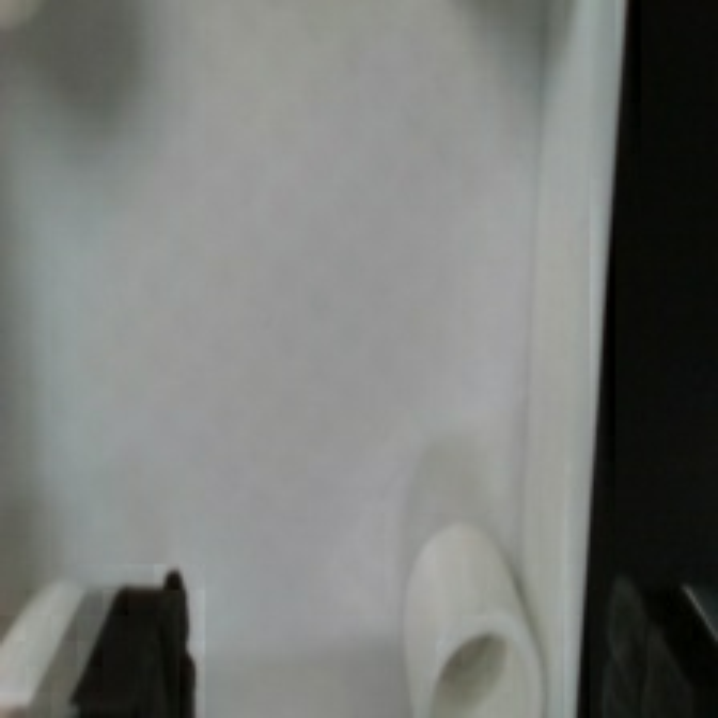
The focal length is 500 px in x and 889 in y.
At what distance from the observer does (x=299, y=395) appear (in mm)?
141

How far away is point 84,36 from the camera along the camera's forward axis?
12.5 centimetres

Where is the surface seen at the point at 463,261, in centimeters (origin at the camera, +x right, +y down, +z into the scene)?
(2.7, -1.4, 13.9)

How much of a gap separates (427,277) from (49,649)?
0.351ft

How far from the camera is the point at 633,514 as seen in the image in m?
0.157

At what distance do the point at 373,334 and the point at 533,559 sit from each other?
5.6 cm

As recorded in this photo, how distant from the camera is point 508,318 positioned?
0.142 meters

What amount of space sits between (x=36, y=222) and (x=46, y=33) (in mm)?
26

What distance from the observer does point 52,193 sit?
12.8 cm

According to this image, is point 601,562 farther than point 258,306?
Yes

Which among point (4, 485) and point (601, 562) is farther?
point (601, 562)

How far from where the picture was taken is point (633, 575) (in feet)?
0.527

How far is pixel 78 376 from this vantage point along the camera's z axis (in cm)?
13.7

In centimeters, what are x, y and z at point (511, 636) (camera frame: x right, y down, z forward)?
(3.6, 3.9, 12.4)

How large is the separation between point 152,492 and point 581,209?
12.4 cm

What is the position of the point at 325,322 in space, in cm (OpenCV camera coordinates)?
(-1.1, -0.5, 13.8)

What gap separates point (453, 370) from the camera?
0.470ft

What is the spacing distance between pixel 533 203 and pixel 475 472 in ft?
0.150

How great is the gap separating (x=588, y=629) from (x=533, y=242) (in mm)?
75

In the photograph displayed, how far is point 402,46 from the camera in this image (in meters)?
0.128
